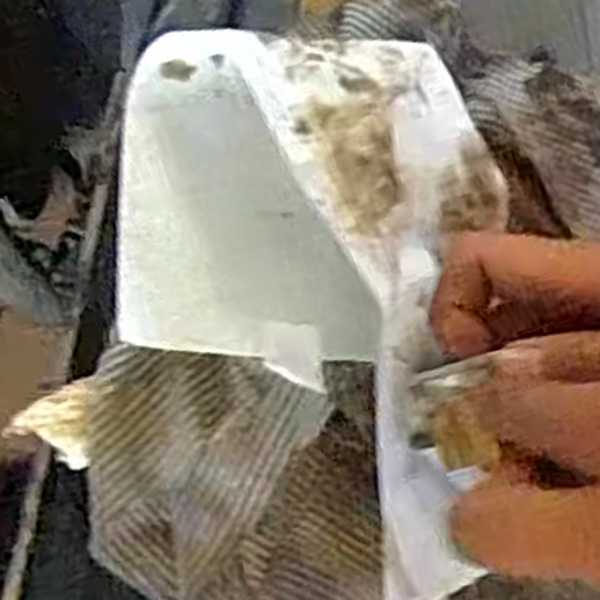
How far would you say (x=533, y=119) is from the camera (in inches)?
18.10

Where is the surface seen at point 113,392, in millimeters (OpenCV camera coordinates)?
(-62, 31, 359)

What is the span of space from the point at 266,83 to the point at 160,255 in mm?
69

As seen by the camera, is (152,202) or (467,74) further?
(467,74)

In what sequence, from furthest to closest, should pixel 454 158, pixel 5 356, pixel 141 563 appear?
pixel 5 356 → pixel 454 158 → pixel 141 563

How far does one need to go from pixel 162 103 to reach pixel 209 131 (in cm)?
2.1

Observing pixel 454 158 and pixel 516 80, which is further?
pixel 516 80

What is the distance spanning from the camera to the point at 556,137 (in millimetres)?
461

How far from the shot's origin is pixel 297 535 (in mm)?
363

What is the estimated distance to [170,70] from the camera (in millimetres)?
373

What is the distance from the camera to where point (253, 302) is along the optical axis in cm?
36.7

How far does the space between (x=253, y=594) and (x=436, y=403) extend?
8.8 centimetres

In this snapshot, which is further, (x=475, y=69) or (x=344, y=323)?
(x=475, y=69)

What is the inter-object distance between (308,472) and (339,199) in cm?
9.0

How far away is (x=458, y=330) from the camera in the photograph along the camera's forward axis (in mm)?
361

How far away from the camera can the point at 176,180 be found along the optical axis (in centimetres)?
36.9

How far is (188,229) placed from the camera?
0.366 meters

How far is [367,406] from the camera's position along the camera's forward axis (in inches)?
14.25

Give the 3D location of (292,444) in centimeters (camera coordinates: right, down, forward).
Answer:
(-0.3, 4.7, 35.8)

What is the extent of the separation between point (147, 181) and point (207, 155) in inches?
1.06

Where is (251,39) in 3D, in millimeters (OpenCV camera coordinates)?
(-17, -90, 372)

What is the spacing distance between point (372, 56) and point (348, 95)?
0.082 feet

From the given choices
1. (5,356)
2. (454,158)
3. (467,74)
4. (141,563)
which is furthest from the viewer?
(5,356)
